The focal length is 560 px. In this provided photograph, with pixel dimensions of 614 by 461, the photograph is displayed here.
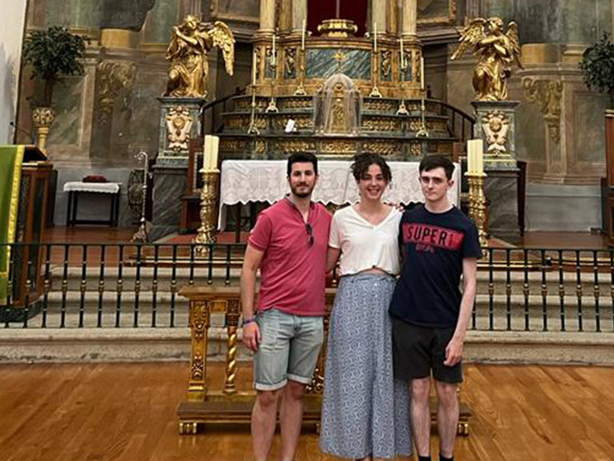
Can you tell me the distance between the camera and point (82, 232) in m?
10.0

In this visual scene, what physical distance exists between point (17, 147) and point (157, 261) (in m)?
1.55

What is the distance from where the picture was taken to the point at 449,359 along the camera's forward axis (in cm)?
236

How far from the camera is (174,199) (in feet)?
26.9

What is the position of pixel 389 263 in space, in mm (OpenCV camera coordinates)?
(372, 146, 2491)

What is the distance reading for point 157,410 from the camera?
372cm

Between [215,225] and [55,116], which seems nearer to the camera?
[215,225]

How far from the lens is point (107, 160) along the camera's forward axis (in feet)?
37.5

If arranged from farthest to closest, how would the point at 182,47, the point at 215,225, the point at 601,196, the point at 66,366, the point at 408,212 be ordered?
the point at 601,196, the point at 182,47, the point at 215,225, the point at 66,366, the point at 408,212

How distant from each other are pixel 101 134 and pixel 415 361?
10401 mm

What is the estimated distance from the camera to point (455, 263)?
2421 mm

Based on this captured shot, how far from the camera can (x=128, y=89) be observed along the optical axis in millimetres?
11612

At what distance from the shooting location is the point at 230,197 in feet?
23.0

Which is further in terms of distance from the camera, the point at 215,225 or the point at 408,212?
the point at 215,225

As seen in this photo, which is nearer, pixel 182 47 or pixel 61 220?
pixel 182 47

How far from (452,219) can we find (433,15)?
11.1 meters

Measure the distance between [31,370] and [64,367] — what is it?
22 centimetres

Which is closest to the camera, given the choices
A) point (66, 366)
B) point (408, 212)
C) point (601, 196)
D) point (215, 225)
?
point (408, 212)

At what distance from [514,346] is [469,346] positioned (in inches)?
15.2

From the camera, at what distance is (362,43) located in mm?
10569

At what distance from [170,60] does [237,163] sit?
106 inches

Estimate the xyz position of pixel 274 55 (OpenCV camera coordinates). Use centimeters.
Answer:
(-59, -327, 1060)

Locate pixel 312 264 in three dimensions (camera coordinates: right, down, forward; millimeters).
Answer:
(31, 152, 2564)
